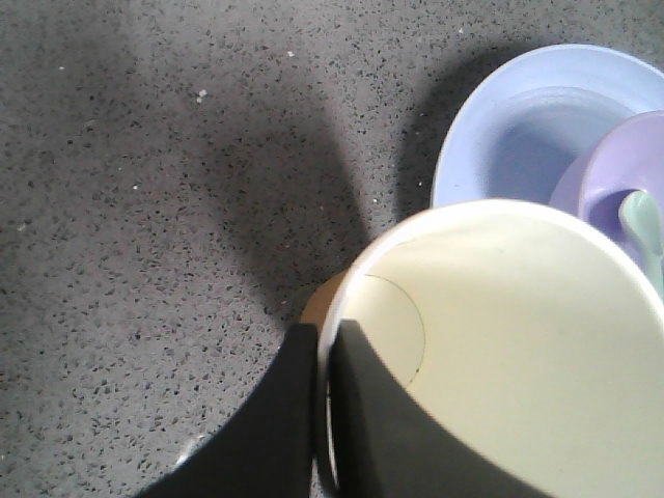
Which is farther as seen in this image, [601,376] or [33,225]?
[33,225]

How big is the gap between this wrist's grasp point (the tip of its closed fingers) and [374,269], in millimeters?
66

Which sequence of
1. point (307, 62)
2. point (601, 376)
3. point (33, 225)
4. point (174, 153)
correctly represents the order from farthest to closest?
point (307, 62) → point (174, 153) → point (33, 225) → point (601, 376)

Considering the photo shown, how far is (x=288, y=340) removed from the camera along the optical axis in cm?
10.5

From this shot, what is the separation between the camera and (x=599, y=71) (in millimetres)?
295

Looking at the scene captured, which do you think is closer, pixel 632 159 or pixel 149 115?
pixel 149 115

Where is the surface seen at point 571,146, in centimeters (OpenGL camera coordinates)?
(14.4, 4.6, -29.8)

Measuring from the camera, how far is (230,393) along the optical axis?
0.232 m

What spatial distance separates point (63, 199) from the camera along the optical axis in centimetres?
23.1

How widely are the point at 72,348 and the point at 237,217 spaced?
0.298 feet

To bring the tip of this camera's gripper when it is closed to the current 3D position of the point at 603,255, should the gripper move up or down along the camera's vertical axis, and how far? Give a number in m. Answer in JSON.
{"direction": "up", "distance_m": 0.023}

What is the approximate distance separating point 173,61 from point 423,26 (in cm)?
14.3

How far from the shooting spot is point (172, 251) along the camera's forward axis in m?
0.238

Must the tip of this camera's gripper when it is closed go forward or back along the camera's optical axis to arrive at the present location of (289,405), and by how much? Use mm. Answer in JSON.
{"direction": "back", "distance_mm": 39}

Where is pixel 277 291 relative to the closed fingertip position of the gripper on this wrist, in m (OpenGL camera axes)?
(-0.021, -0.001, -0.126)

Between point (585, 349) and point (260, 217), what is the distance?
155 millimetres

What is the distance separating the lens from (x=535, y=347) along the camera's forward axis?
15.5 cm

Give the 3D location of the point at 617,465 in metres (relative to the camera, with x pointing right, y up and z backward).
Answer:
(0.073, -0.059, -0.127)

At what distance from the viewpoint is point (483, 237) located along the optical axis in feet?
0.459

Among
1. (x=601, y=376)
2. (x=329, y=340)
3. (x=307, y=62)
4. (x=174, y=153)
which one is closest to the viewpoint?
(x=329, y=340)

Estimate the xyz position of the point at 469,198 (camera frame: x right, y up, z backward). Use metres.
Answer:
(0.079, 0.015, -0.273)

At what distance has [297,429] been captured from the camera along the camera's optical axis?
0.247ft

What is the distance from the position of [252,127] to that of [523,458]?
0.188 metres

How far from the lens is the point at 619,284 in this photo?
13.2 cm

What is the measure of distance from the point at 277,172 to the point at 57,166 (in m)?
0.100

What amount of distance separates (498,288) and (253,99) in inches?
6.38
